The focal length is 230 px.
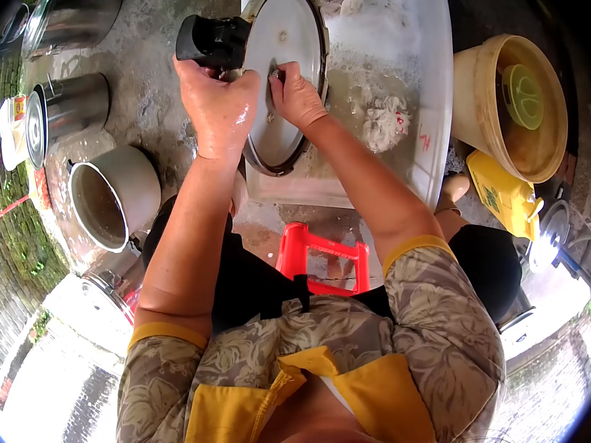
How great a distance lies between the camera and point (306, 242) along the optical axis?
68.3 centimetres

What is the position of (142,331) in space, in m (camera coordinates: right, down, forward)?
(-0.167, 0.119, 0.185)

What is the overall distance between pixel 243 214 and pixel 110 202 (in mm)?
585

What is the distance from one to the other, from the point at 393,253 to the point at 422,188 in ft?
1.113

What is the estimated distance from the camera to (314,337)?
8.51 inches

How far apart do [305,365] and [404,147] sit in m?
0.570

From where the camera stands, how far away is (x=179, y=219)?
214mm

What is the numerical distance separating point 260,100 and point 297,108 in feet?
0.200

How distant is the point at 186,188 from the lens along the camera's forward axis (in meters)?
0.210

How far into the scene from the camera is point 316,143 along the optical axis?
0.351 metres

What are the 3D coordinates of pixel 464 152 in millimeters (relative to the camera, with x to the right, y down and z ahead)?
(538, -223, 548)

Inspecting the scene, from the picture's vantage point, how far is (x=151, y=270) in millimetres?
223

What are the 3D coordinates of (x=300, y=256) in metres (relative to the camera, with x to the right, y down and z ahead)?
(0.014, 0.100, 0.645)

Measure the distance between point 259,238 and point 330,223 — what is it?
258 millimetres

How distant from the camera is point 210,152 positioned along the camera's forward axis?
198 millimetres

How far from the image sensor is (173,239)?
0.709ft

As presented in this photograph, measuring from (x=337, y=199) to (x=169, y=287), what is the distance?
1.278ft

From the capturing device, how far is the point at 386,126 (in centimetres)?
48.4
